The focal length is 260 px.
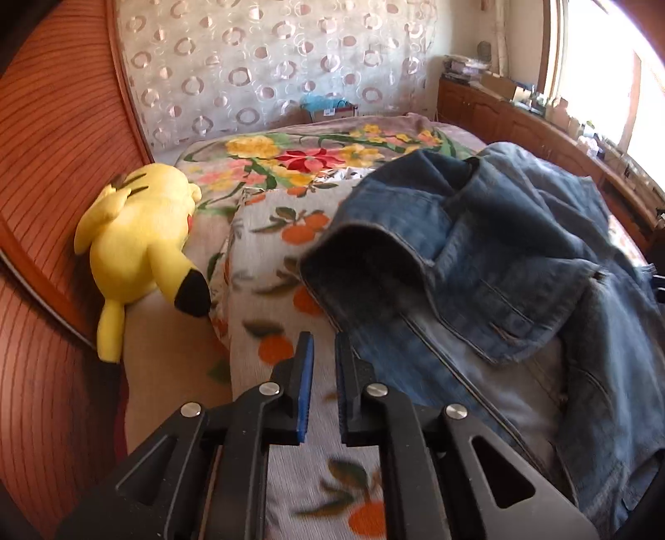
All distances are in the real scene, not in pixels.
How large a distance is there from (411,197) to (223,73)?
5.994 ft

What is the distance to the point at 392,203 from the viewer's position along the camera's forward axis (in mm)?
137

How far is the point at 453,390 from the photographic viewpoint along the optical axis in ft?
0.41

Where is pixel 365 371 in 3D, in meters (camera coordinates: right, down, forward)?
(0.015, 0.035, 0.092)

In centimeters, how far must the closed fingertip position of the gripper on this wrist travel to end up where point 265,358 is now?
3.9

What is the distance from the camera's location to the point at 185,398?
1.038 feet

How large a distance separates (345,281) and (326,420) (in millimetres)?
88

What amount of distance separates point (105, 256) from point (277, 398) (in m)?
0.44

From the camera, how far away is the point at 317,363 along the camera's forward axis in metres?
0.14

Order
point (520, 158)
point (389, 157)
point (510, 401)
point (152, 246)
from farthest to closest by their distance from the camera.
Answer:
point (389, 157) → point (152, 246) → point (520, 158) → point (510, 401)

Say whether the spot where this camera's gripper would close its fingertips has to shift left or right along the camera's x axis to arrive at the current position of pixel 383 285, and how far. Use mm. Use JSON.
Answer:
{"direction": "right", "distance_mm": 38}

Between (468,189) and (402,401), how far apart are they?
0.426 feet

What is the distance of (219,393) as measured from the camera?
1.068 ft

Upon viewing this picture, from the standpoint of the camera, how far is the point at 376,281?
16.8 centimetres

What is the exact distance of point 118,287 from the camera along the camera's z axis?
0.35m

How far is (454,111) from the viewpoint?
156.6 centimetres

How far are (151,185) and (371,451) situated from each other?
60.5cm

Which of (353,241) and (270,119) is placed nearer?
(353,241)

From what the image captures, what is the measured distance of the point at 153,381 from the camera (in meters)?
0.33

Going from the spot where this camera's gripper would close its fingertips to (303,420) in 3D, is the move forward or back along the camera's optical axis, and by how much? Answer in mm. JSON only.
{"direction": "back", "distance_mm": 58}

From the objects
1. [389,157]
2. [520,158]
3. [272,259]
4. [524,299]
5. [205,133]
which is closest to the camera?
[524,299]

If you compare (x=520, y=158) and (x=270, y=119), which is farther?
(x=270, y=119)

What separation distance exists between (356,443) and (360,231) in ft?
0.33

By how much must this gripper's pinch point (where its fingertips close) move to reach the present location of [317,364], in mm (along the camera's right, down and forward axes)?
(-4, 14, 11)

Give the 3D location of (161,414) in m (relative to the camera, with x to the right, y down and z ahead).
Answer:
(-0.262, 0.214, 0.304)

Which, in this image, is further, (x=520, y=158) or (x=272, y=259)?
(x=520, y=158)

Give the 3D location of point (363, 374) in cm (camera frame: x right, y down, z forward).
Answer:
(1.4, 3.5, 9.0)
